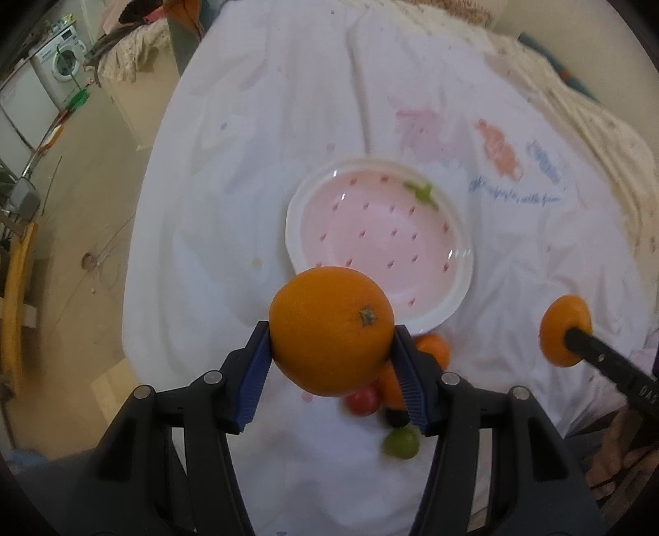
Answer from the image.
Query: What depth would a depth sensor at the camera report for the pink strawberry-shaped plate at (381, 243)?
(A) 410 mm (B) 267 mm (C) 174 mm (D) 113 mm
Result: (B)
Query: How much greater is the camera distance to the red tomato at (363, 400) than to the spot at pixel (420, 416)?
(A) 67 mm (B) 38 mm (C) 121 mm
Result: (C)
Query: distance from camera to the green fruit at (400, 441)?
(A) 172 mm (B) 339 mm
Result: (A)
